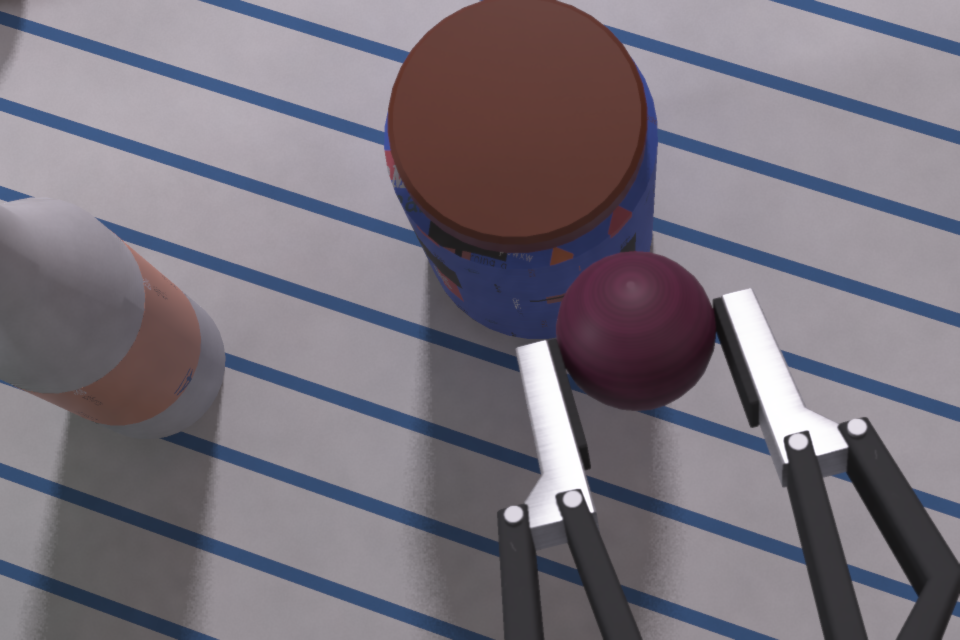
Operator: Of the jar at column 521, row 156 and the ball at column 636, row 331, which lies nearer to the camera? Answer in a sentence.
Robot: Of the jar at column 521, row 156 and the ball at column 636, row 331, the lower depth value goes to the ball.
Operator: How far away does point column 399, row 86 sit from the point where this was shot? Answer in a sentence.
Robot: Measured from the camera, point column 399, row 86 is 53.6 cm away.
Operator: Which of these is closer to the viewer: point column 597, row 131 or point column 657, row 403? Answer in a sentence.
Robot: For point column 597, row 131 versus point column 657, row 403, closer to the camera is point column 657, row 403.
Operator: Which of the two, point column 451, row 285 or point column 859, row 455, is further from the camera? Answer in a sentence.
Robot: Between point column 451, row 285 and point column 859, row 455, the object deeper in the scene is point column 451, row 285.
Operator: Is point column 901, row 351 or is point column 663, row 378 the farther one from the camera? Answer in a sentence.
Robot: Of point column 901, row 351 and point column 663, row 378, the one with the larger depth is point column 901, row 351.
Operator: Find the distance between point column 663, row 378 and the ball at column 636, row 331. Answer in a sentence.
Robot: Measured in 3D, the distance from point column 663, row 378 to the ball at column 636, row 331 is 1.5 cm.
